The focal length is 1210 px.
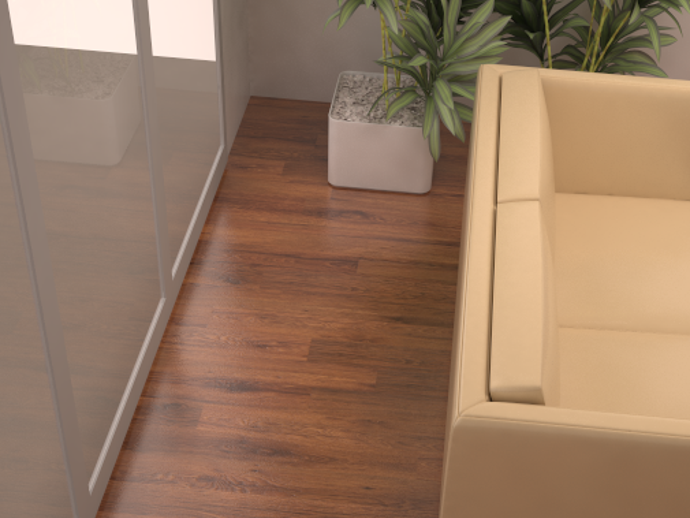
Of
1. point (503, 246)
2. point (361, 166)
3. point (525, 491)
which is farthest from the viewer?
point (361, 166)

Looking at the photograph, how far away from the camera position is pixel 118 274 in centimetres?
355

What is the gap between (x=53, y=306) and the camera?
2.97 m

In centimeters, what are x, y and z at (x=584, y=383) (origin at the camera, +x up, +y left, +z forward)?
(-35, -68, 340)

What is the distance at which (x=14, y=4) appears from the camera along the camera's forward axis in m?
2.59

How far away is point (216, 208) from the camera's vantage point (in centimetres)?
482

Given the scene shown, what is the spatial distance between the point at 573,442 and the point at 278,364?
1.54 meters

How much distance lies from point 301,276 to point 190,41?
918 millimetres

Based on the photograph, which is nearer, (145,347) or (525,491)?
(525,491)

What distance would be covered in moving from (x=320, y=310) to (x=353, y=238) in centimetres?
47

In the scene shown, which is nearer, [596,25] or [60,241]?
[60,241]

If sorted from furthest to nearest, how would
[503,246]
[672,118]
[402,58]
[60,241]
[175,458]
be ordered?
[402,58], [672,118], [175,458], [503,246], [60,241]

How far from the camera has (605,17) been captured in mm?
4671

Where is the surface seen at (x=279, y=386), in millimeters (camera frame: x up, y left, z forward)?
(-421, 216, 3976)

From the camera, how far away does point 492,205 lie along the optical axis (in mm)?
3430

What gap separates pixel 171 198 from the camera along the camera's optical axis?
4.14 meters

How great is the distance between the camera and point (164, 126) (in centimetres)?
397

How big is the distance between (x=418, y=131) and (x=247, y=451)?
1.62m

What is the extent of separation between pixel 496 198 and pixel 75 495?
1438mm

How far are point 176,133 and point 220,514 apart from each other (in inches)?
53.0

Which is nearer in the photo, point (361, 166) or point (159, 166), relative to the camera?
point (159, 166)

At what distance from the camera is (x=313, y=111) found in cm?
546

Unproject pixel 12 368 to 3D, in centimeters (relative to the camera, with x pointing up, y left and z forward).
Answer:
(-25, 75, 274)
